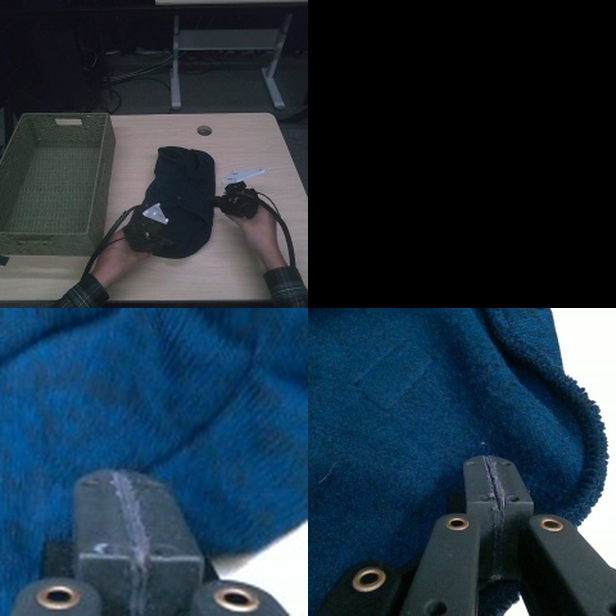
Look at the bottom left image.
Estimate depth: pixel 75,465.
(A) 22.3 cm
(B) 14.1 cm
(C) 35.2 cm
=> B
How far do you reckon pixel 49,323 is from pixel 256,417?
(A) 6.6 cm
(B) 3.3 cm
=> A
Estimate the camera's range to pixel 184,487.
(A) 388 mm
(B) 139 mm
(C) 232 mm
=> B
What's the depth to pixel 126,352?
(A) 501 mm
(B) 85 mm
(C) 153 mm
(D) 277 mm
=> C
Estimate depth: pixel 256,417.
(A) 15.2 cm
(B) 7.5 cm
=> A
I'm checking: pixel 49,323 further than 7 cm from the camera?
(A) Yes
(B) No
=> A
